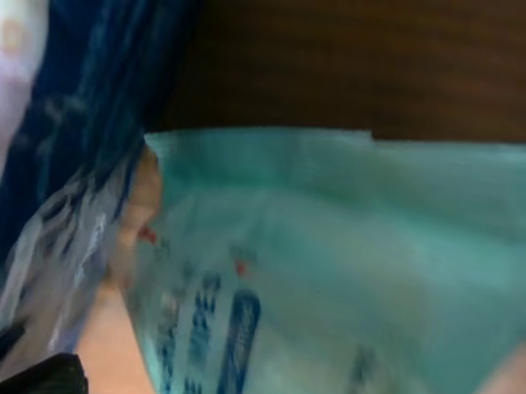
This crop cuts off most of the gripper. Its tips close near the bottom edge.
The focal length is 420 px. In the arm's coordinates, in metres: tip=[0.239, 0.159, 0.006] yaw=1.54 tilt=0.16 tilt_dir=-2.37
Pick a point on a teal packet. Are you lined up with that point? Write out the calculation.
Teal packet: pixel (358, 262)
Where the gripper would land: (288, 327)
Offset right in the image ≈ 0.014 m
Offset up in the image ≈ 0.041 m
Image right, in the arm's axes = (cos(yaw), sin(yaw)) = (cos(1.54), sin(1.54)) = (0.031, 1.000)
Image up, in the arm's axes = (-sin(yaw), cos(yaw)) = (-1.000, 0.031)
Move = offset right × image right + offset up × image up = 0.014 × (0.031, 1.000) + 0.041 × (-1.000, 0.031) = (-0.041, 0.015) m
Target = tip + move = (0.239, 0.159) + (-0.041, 0.015) = (0.198, 0.174) m
Distance to move = √((-0.041)² + 0.015²) = 0.044 m
Lined up (within 0.02 m)? 0.044 ≥ 0.02, so no
